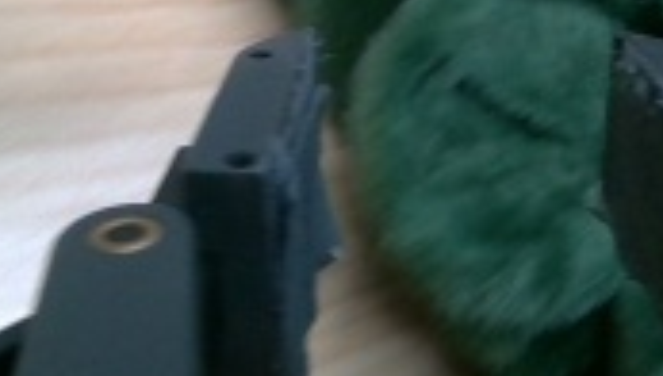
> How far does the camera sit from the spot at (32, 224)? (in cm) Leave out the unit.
12.9
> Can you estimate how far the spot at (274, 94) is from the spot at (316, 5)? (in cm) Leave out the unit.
8.5
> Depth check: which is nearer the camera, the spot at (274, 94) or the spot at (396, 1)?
spot at (274, 94)
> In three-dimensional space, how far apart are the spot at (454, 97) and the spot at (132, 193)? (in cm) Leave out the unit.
5.6
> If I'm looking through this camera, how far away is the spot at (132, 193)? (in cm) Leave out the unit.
13.9
